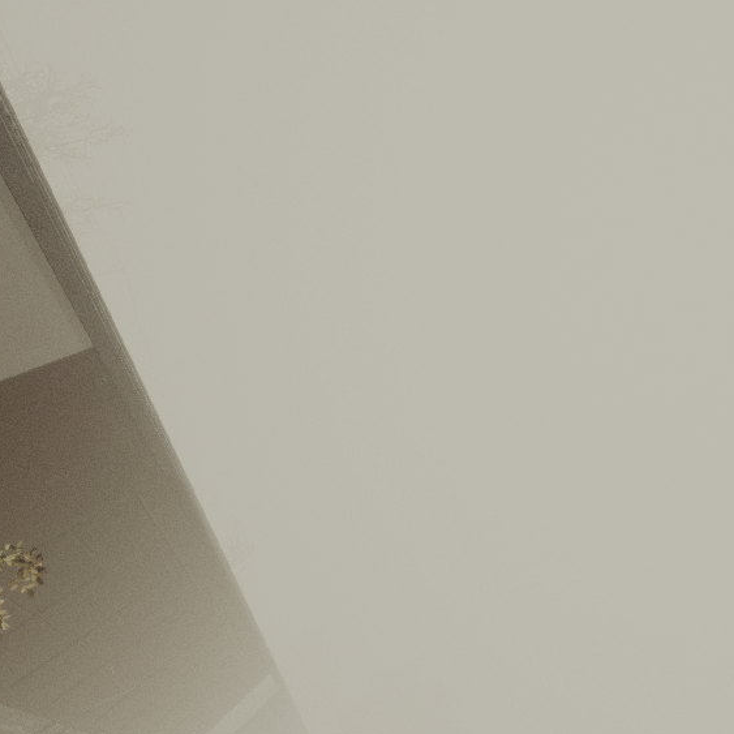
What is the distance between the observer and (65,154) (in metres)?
19.0

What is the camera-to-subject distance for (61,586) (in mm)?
6400

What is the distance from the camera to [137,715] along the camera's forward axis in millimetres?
9982

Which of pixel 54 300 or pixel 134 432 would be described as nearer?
pixel 134 432

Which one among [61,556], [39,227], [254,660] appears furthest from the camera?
[254,660]

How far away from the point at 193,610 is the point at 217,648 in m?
2.65

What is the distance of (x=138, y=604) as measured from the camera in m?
7.86

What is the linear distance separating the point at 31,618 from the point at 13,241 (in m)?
5.67

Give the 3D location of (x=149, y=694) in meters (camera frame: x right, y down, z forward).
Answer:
(-5.11, 7.72, 9.88)

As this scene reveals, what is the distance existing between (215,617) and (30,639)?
4.31 m

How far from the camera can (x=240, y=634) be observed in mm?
11562

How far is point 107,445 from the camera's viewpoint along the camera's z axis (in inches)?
222

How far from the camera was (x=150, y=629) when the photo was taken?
851 centimetres

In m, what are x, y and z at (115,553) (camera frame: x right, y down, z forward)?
(-4.02, 3.00, 6.79)

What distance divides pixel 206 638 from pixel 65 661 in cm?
363

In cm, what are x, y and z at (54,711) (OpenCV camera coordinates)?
(-577, 638, 783)

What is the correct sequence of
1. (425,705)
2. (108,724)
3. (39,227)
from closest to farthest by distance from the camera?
(39,227)
(108,724)
(425,705)

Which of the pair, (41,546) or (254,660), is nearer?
(41,546)

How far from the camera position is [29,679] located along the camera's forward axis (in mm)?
6969

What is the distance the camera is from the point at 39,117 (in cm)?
1791

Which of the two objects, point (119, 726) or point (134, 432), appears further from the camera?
point (119, 726)

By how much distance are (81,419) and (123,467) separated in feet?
3.62
